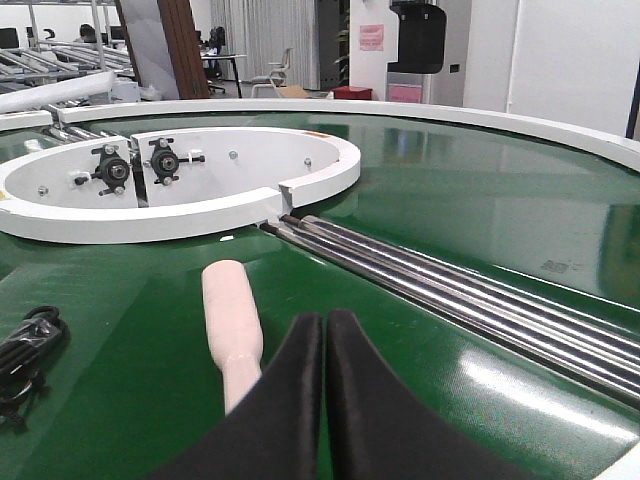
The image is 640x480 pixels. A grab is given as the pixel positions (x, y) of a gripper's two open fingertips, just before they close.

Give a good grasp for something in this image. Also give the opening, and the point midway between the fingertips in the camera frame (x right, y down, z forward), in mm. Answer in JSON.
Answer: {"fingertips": [[193, 355], [275, 342]], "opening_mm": 60, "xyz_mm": [-63, 93, 366]}

